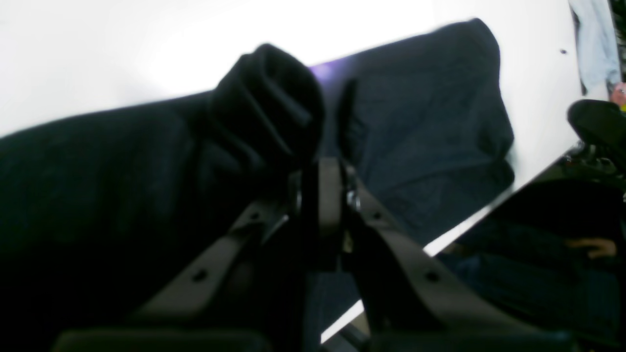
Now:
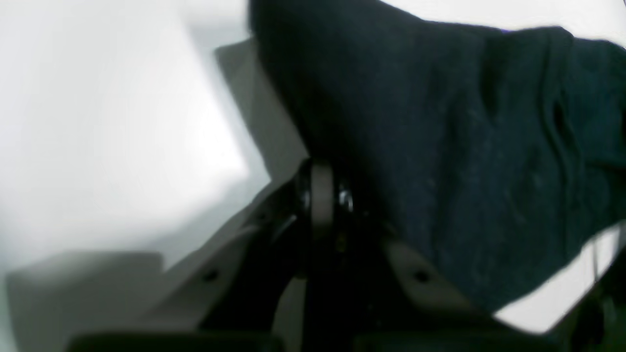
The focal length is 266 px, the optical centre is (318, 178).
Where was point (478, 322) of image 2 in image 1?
on the gripper
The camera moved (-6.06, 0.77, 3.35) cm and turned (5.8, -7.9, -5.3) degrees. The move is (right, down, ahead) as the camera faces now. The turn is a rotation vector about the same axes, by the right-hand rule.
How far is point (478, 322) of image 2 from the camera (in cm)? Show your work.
Match in image 1: it moves with the camera, so can't triangulate
Estimated depth ≈ 5.2 cm
